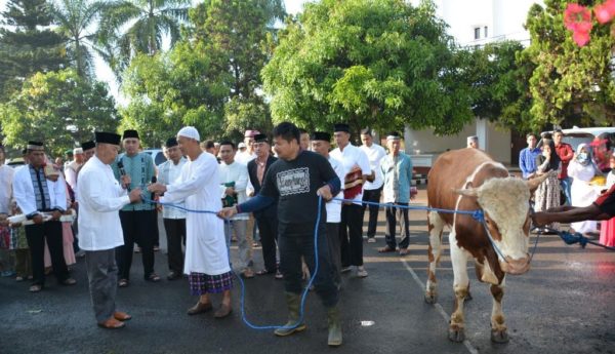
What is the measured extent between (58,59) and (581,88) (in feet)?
120

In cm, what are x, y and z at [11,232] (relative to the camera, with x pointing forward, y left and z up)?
(755, 437, -82)

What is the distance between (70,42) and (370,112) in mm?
28527

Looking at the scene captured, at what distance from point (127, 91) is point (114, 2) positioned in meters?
11.6

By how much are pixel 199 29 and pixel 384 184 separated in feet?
68.5

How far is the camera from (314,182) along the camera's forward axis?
481cm

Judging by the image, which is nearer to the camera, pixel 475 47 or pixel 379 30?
pixel 379 30

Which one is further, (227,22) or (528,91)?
(227,22)

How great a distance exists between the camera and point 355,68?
16.5 m

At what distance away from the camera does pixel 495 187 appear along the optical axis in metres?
4.33

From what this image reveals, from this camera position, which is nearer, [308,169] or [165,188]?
[308,169]

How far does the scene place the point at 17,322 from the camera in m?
5.75

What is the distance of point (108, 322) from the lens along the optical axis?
5410 mm

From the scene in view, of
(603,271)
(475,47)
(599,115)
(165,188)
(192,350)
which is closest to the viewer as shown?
(192,350)

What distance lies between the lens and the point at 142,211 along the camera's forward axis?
24.0 ft

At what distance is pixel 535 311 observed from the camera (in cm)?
557

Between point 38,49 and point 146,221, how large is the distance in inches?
1515

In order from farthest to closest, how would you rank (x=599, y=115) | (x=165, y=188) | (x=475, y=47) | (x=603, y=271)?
(x=475, y=47)
(x=599, y=115)
(x=603, y=271)
(x=165, y=188)

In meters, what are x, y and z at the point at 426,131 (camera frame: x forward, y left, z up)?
(25.59, -5.98, 2.26)

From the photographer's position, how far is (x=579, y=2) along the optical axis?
15055 millimetres

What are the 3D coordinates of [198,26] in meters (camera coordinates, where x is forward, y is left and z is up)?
(27.20, 5.82, 8.03)

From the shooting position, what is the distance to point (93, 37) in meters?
36.1

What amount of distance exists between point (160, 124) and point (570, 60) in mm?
16887
